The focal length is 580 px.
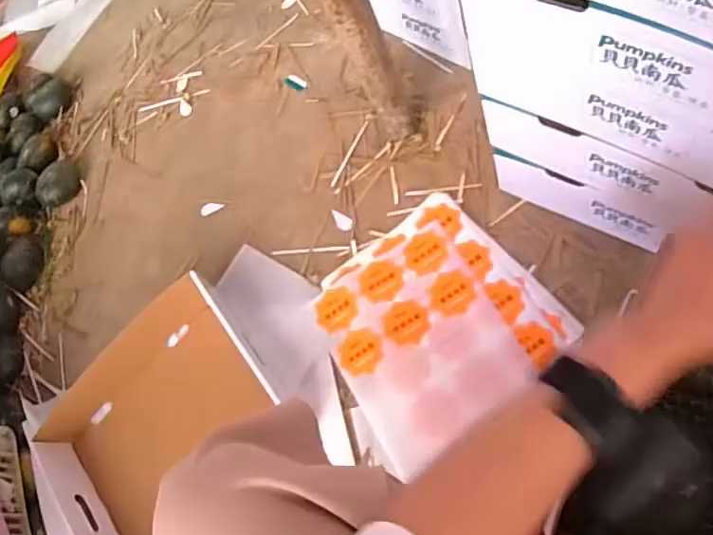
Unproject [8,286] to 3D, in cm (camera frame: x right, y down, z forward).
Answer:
(-68.6, -0.4, 99.4)

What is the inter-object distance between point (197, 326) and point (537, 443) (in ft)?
2.17

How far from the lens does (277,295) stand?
79.9 centimetres

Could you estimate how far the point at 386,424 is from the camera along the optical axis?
0.69m

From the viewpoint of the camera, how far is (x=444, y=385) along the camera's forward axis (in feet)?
2.21

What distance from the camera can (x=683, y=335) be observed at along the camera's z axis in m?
0.30

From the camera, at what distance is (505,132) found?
64.5 cm

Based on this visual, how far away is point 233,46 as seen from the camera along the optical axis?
3.476ft

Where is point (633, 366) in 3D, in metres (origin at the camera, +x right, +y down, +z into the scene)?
(0.157, 0.053, 0.301)

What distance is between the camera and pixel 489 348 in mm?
671

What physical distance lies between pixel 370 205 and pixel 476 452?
0.55 m

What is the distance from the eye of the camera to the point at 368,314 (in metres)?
0.73

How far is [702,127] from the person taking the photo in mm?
432

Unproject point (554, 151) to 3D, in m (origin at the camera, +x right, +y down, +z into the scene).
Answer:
(0.213, -0.136, 0.617)
